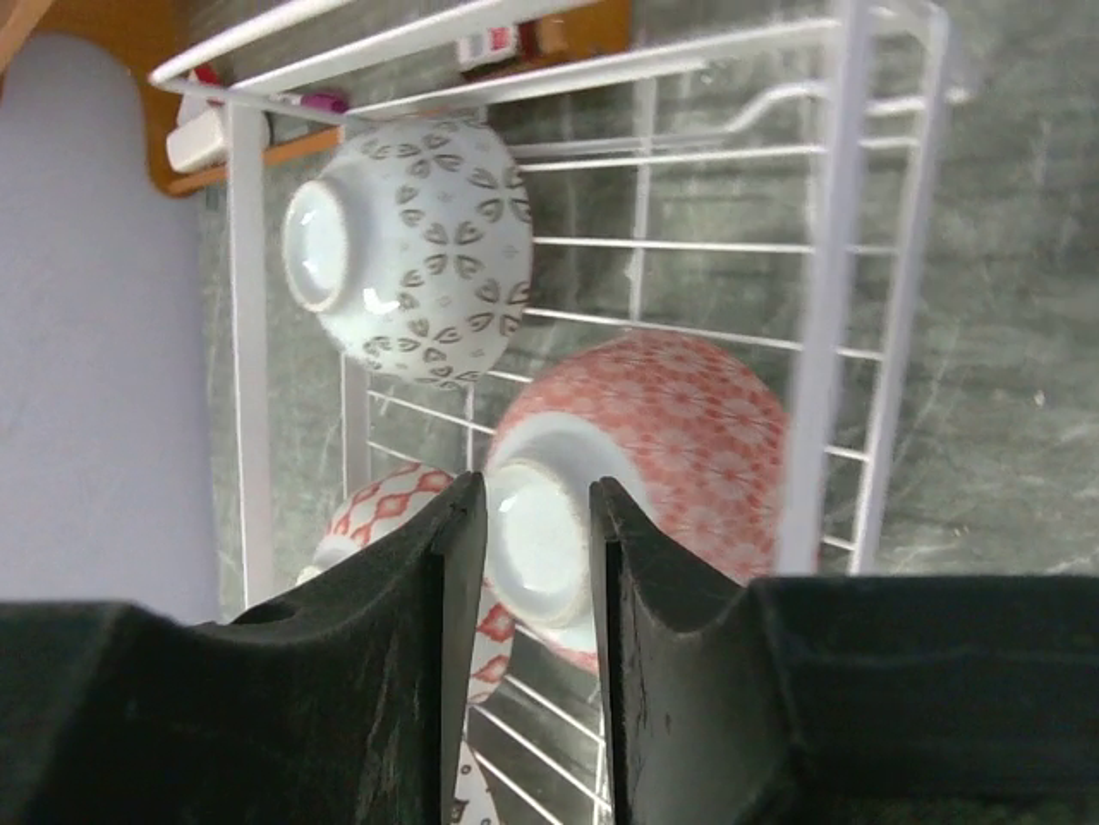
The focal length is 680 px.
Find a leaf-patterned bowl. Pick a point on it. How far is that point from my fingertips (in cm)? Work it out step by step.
Where the fingertips would meet: at (548, 484), depth ≈ 14.9 cm
Leaf-patterned bowl: at (406, 244), depth ≈ 23.9 cm
Ahead = object depth − fingertip depth = 23.9 − 14.9 = 9.0 cm
Right of the fingertips ≈ -5.2 cm
Down from the fingertips ≈ -7.4 cm
Total distance = √(ahead² + right² + down²) = √(9.0² + (-5.2)² + (-7.4)²) = 12.8 cm
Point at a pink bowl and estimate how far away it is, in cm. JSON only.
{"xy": [673, 413], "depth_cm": 18.1}
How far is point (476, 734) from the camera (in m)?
0.392
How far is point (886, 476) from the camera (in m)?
0.218
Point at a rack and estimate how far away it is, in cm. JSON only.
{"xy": [849, 33], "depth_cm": 11.0}
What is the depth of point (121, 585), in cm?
63.9
